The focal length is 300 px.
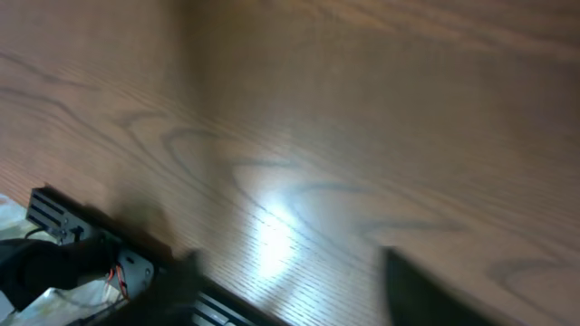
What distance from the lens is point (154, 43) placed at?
0.447 meters

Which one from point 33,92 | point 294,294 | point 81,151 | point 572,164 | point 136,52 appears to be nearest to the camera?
point 572,164

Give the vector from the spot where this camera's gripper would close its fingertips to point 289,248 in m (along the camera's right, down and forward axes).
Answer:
(0.003, 0.076, 0.279)

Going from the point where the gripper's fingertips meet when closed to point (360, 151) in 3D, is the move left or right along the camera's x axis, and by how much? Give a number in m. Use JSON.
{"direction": "right", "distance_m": 0.085}

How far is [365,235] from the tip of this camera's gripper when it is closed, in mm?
268

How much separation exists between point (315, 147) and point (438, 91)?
0.147 meters

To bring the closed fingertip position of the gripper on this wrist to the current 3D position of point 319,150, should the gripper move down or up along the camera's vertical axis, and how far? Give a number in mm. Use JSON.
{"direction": "up", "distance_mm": 48}

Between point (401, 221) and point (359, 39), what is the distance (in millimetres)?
215

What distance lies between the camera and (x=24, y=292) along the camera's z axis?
1.068 feet

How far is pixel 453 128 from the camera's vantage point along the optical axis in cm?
31.0

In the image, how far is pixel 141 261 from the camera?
0.423 meters

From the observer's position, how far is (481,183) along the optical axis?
11.86 inches

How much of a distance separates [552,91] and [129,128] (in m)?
0.541

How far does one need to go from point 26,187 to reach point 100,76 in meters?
0.277

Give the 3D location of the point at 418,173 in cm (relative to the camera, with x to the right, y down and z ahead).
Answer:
(14.4, 1.3, 32.2)

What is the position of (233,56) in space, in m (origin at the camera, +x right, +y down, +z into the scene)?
(-0.074, -0.143, 0.400)

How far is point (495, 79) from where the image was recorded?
297 millimetres

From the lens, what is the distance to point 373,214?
338 mm

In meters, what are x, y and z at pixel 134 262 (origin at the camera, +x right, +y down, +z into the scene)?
(-0.224, 0.148, 0.429)

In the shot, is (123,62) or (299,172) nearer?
(299,172)

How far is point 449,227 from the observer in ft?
1.024

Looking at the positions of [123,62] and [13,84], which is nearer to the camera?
[123,62]

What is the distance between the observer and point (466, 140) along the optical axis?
0.306m

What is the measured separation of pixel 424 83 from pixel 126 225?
0.474 metres

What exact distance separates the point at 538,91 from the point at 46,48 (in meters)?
0.744

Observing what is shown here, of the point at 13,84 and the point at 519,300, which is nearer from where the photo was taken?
the point at 519,300

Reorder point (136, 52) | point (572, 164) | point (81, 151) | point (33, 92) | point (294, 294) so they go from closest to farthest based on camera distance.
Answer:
point (572, 164), point (294, 294), point (136, 52), point (81, 151), point (33, 92)
